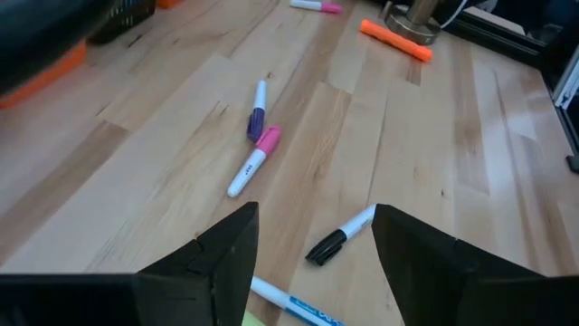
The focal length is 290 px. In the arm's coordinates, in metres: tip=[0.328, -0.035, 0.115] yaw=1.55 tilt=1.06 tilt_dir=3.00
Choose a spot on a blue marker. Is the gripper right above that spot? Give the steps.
Blue marker: pixel (288, 302)
Where the gripper would land: (272, 303)
Gap right in the image: about 0.011 m
Gap up in the image: about 0.000 m
Image right, in the arm's axes = (cos(yaw), sin(yaw)) = (cos(1.55), sin(1.55)) = (0.021, 1.000)
Image up, in the arm's axes = (-sin(yaw), cos(yaw)) = (-1.000, 0.021)
Move = gap right * image right + gap up * image up = 0.011 * (0.021, 1.000) + 0.000 * (-1.000, 0.021) = (0.000, 0.011) m
Target = tip + move = (0.328, -0.035) + (0.000, 0.011) = (0.328, -0.024) m
Length of the move = sqrt(0.000^2 + 0.011^2) = 0.011 m
Lined up (within 0.02 m)? 0.011 < 0.02, so yes
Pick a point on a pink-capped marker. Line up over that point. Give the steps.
Pink-capped marker: pixel (266, 144)
Where the gripper would land: (272, 303)
Gap right in the image: about -0.013 m
Gap up in the image: about 0.135 m
Image right, in the arm's axes = (cos(yaw), sin(yaw)) = (cos(1.55), sin(1.55)) = (0.021, 1.000)
Image up, in the arm's axes = (-sin(yaw), cos(yaw)) = (-1.000, 0.021)
Move = gap right * image right + gap up * image up = -0.013 * (0.021, 1.000) + 0.135 * (-1.000, 0.021) = (-0.135, -0.010) m
Target = tip + move = (0.328, -0.035) + (-0.135, -0.010) = (0.193, -0.045) m
Length of the move = sqrt((-0.135)^2 + (-0.010)^2) = 0.135 m
Lined up to begin with (within 0.02 m)? 0.135 >= 0.02, so no
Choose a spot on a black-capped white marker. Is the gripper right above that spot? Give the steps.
Black-capped white marker: pixel (328, 247)
Where the gripper would land: (272, 303)
Gap right in the image: about 0.042 m
Gap up in the image: about 0.042 m
Image right, in the arm's axes = (cos(yaw), sin(yaw)) = (cos(1.55), sin(1.55)) = (0.021, 1.000)
Image up, in the arm's axes = (-sin(yaw), cos(yaw)) = (-1.000, 0.021)
Move = gap right * image right + gap up * image up = 0.042 * (0.021, 1.000) + 0.042 * (-1.000, 0.021) = (-0.041, 0.043) m
Target = tip + move = (0.328, -0.035) + (-0.041, 0.043) = (0.287, 0.008) m
Length of the move = sqrt((-0.041)^2 + 0.043^2) = 0.059 m
Lined up (within 0.02 m)? 0.059 >= 0.02, so no
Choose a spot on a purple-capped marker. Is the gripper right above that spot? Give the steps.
Purple-capped marker: pixel (256, 122)
Where the gripper would land: (272, 303)
Gap right in the image: about -0.024 m
Gap up in the image: about 0.162 m
Image right, in the arm's axes = (cos(yaw), sin(yaw)) = (cos(1.55), sin(1.55)) = (0.021, 1.000)
Image up, in the arm's axes = (-sin(yaw), cos(yaw)) = (-1.000, 0.021)
Move = gap right * image right + gap up * image up = -0.024 * (0.021, 1.000) + 0.162 * (-1.000, 0.021) = (-0.163, -0.021) m
Target = tip + move = (0.328, -0.035) + (-0.163, -0.021) = (0.165, -0.056) m
Length of the move = sqrt((-0.163)^2 + (-0.021)^2) = 0.164 m
Lined up (within 0.02 m)? 0.164 >= 0.02, so no
